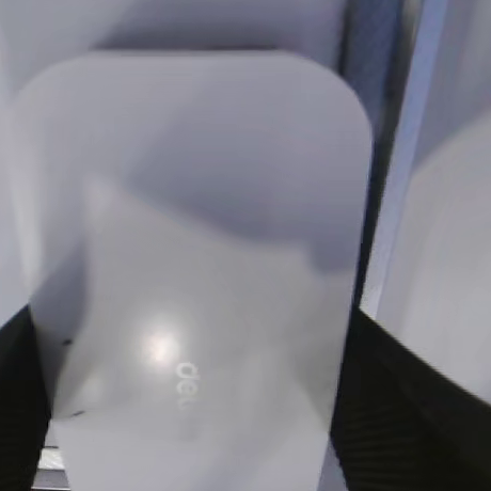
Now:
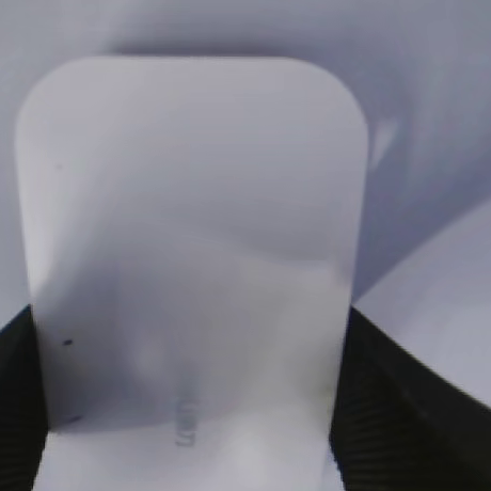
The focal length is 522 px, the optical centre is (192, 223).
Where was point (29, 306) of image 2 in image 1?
on the gripper
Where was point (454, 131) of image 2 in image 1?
out of view
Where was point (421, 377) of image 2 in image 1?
on the gripper
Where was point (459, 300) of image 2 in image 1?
out of view
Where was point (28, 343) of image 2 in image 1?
on the gripper
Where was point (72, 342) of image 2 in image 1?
moved
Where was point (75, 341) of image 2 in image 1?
moved
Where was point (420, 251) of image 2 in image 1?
out of view
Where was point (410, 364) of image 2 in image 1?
on the gripper
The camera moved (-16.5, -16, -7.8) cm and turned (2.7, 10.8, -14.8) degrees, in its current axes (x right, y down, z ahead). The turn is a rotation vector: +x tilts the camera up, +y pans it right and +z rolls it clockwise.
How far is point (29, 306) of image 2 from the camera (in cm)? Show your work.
Match in image 1: it moves with the camera, so can't triangulate
Depth by eye ≈ 11.0 cm
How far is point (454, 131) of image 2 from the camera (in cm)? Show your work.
Match in image 1: out of view, so can't triangulate
Depth by eye ≈ 11.1 cm
